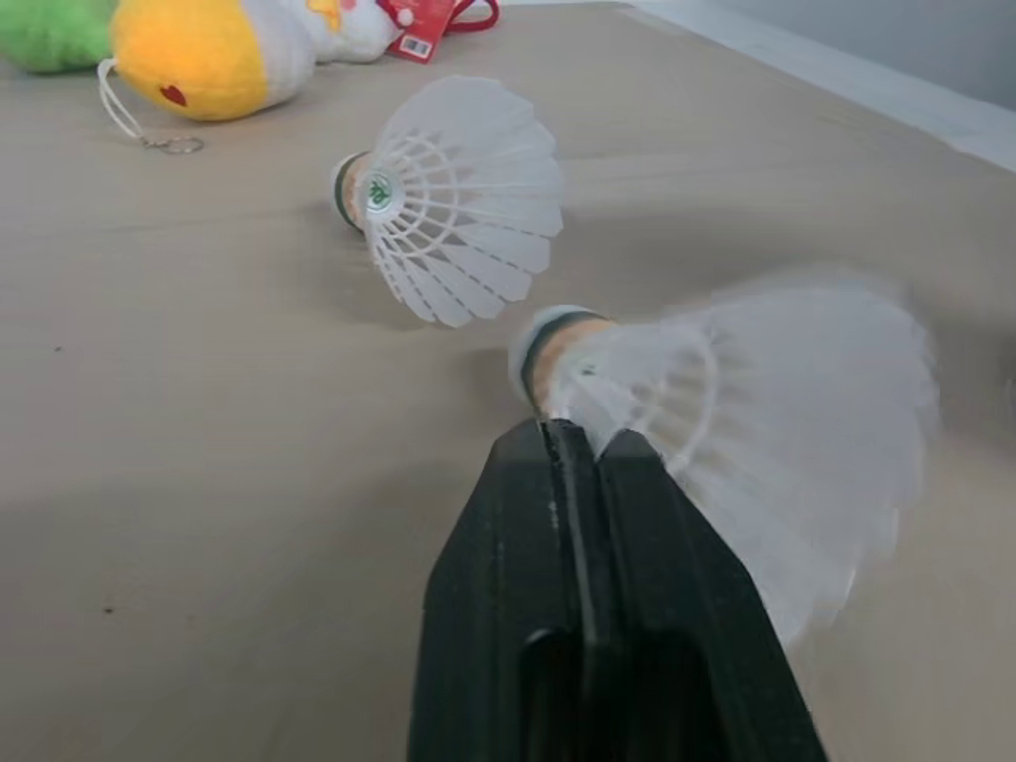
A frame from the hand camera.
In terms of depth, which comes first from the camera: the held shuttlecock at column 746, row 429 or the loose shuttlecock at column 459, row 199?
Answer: Checking the held shuttlecock at column 746, row 429 against the loose shuttlecock at column 459, row 199, the one with less depth is the held shuttlecock.
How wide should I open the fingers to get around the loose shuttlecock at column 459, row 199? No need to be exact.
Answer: The loose shuttlecock at column 459, row 199 measures 2 inches across.
